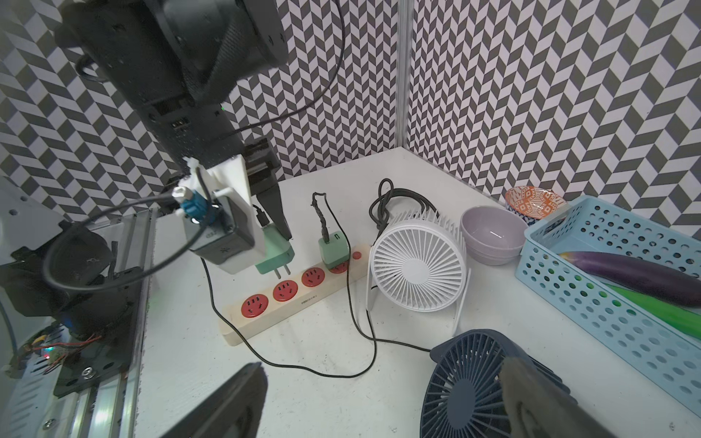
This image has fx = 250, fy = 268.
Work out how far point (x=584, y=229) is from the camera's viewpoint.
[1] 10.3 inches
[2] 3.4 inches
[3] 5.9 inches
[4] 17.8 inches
4
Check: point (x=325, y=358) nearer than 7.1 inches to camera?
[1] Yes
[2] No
2
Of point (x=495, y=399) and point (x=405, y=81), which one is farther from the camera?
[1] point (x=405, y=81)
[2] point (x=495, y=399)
1
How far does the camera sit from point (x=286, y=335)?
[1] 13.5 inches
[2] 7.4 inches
1
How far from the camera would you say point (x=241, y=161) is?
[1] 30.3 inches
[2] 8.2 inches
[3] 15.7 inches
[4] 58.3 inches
2
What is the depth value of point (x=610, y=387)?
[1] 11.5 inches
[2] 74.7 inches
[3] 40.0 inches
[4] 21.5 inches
1
